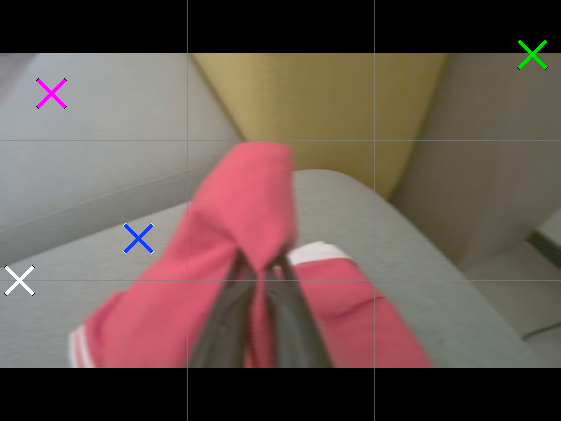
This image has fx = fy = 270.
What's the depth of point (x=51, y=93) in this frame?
0.658 m

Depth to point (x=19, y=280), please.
0.268 m

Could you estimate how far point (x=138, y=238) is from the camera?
0.299 m

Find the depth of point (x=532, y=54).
0.371 m

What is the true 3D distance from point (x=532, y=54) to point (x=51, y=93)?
0.975 m

